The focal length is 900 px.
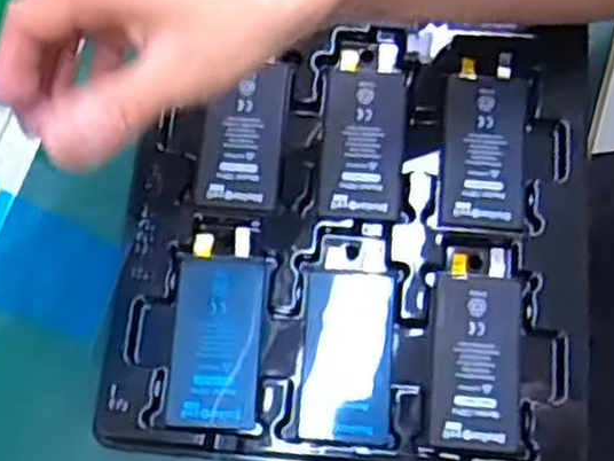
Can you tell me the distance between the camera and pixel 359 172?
1.506ft

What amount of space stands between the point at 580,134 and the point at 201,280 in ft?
0.68

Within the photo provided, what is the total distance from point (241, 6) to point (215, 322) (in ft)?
0.58

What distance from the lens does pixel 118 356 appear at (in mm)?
434

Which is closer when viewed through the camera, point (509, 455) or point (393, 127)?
point (509, 455)

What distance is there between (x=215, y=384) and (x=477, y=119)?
0.19 m

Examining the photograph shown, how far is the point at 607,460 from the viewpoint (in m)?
0.50

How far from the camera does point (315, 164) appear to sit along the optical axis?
461 millimetres

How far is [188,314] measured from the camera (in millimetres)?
442

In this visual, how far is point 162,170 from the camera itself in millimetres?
455

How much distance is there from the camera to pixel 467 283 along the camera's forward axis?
1.445ft

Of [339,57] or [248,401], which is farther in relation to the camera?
[339,57]

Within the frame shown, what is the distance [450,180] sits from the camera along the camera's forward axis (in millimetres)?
458

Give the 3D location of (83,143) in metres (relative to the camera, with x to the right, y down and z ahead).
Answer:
(-0.076, -0.029, 0.304)

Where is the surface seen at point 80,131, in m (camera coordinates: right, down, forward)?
(-0.077, -0.034, 0.304)

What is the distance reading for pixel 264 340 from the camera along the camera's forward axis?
1.441 feet

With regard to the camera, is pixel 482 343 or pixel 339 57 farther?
pixel 339 57

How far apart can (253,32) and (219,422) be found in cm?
19.4

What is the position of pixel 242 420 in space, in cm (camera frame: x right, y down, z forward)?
(-3.1, 8.9, 42.8)

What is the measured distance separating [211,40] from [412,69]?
0.18 meters
